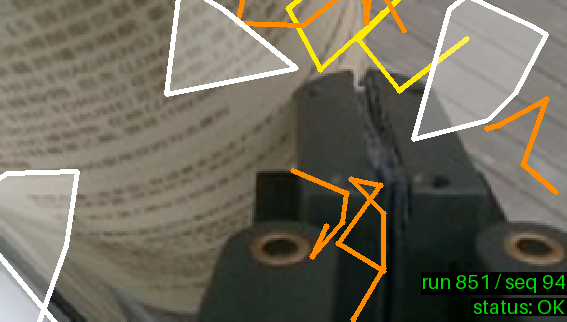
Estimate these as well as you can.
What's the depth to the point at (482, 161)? 17.6 cm or so.
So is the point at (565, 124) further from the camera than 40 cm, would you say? no
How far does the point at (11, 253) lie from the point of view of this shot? I'd say 18.6 cm.
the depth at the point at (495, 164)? Close to 17.5 cm.
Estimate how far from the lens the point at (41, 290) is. 18.1 cm from the camera.
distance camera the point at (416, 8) Close to 19.4 cm.
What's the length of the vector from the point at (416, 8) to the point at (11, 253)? Straight line: 12.3 cm.
